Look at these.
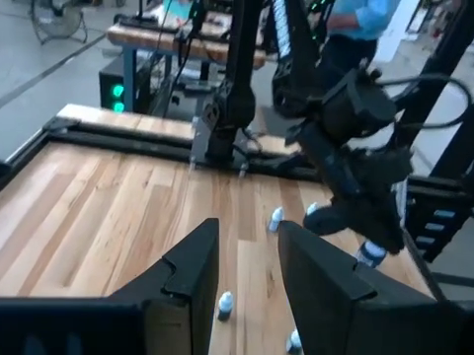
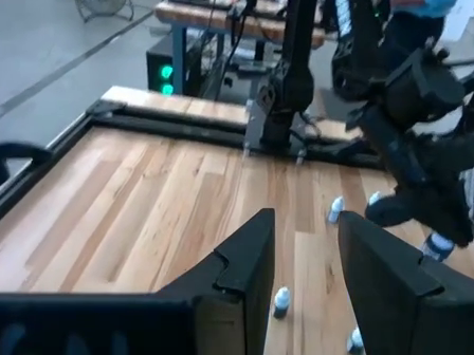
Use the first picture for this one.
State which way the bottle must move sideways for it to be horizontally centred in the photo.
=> left
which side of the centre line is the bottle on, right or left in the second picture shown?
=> right
